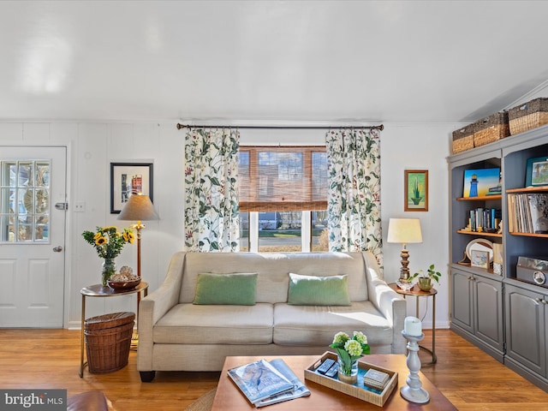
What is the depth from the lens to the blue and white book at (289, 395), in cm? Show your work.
Opposite edges: (255, 406), (310, 392)
Actual span across the line of sight ≈ 29.0 cm
Span in pixels = √((310 − 255)² + (406 − 392)²) = 57 px
Focal length ≈ 300 px
Distance = focal length × actual span ÷ span in pixels = 300 × 29.0 ÷ 57 = 152.6 cm
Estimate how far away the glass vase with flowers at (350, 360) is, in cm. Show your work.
Opposite edges: (353, 331), (353, 383)
Actual span across the line of sight ≈ 27.1 cm
Span in pixels = 383 − 331 = 52 px
Distance = focal length × actual span ÷ span in pixels = 300 × 27.1 ÷ 52 = 156.3 cm
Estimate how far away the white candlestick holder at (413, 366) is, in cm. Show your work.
Opposite edges: (403, 329), (411, 402)
Actual span across the line of sight ≈ 36.8 cm
Span in pixels = √((411 − 403)² + (402 − 329)²) = 73 px
Distance = focal length × actual span ÷ span in pixels = 300 × 36.8 ÷ 73 = 151.2 cm
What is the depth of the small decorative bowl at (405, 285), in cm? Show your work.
Opposite edges: (396, 285), (413, 285)
Actual span across the line of sight ≈ 16.0 cm
Span in pixels = 413 − 396 = 17 px
Distance = focal length × actual span ÷ span in pixels = 300 × 16.0 ÷ 17 = 282.4 cm
